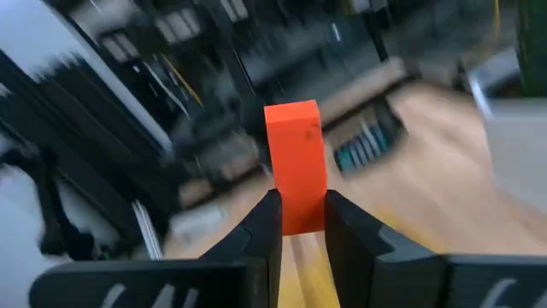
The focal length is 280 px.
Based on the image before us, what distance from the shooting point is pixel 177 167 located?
26.87 inches

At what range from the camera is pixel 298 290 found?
0.376 metres

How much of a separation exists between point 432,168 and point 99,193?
76.9 centimetres

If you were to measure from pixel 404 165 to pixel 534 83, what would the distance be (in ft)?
0.679

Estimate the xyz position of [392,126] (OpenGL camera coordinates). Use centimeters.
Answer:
(20.6, 5.0, -49.9)

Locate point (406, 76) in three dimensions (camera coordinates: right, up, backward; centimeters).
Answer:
(30.5, 18.5, -65.9)

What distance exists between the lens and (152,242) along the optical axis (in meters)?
0.662

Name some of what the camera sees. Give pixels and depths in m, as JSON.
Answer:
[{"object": "small red block", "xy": [294, 162], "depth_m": 0.103}]

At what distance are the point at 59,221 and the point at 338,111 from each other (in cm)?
75.8

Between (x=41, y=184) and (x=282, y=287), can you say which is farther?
(x=41, y=184)

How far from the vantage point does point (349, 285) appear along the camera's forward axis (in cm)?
7.4

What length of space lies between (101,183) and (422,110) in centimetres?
77.4

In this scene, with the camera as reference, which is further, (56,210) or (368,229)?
(56,210)

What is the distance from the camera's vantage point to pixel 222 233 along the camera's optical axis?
56.6 cm

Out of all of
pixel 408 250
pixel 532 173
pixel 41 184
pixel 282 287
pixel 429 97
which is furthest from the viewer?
pixel 41 184

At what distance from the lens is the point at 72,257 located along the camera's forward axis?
72.1 cm

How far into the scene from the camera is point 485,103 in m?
0.273

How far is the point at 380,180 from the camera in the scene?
0.454 m
